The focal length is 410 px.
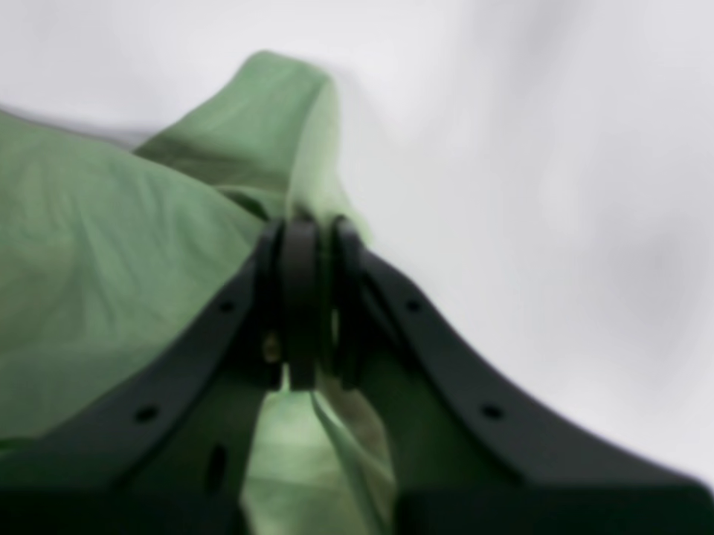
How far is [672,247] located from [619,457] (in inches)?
6.79

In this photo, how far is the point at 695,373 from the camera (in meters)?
0.186

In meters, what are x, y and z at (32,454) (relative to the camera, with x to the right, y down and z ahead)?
(-0.041, 0.023, 0.047)

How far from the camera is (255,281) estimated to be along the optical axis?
0.090m

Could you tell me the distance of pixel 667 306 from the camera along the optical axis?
0.614 feet

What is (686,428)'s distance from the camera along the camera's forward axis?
18.5cm

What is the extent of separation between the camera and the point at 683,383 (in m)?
0.186

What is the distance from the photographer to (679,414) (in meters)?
0.185

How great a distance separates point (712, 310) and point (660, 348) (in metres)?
0.027

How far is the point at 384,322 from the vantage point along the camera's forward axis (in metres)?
0.084

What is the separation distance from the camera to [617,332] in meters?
0.187

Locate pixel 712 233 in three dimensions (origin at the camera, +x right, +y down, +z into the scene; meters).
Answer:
(0.152, -0.015, 0.187)

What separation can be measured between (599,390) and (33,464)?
0.203 m

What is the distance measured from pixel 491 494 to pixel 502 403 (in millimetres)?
23

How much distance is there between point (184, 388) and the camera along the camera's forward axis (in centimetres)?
6.1

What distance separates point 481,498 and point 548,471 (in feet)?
0.049

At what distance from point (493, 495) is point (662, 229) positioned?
7.63 inches

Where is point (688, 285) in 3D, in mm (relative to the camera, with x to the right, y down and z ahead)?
(141, 8, 187)
